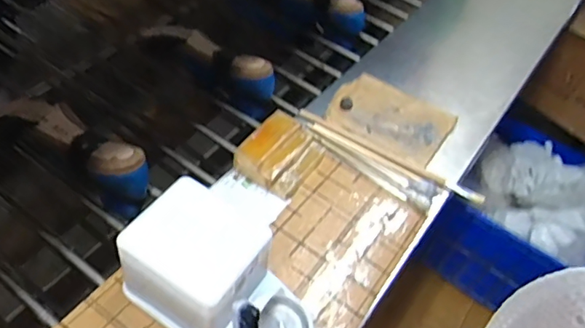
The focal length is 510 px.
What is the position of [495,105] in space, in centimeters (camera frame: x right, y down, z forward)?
(31.9, -9.2, 80.0)

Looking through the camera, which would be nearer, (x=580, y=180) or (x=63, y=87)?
(x=63, y=87)

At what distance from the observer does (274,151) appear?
628 mm

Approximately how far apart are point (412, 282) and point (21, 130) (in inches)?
44.05

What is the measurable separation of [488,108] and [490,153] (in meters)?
0.621

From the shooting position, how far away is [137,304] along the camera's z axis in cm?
50.0

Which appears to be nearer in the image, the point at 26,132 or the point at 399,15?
the point at 26,132

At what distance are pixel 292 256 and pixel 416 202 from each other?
18.2 cm

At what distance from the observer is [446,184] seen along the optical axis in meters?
0.679

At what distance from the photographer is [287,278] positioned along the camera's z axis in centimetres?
55.5

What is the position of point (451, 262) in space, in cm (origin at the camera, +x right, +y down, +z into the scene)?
(44.4, 27.4, 142.4)

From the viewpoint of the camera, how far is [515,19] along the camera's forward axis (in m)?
1.172

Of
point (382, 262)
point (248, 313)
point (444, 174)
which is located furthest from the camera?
point (444, 174)

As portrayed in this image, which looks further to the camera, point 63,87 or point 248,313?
point 63,87

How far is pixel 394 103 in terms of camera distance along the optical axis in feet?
2.556

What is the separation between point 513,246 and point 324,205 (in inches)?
34.12

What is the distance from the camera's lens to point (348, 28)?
3.006ft

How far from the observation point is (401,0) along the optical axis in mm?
1100

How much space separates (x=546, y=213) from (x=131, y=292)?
1153 millimetres

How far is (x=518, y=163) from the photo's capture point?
4.531ft

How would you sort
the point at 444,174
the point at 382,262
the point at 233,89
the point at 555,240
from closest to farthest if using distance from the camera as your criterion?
the point at 382,262 → the point at 444,174 → the point at 233,89 → the point at 555,240

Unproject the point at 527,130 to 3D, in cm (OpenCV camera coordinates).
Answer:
(68.4, -9.8, 149.0)

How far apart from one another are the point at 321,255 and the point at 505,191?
0.980 meters
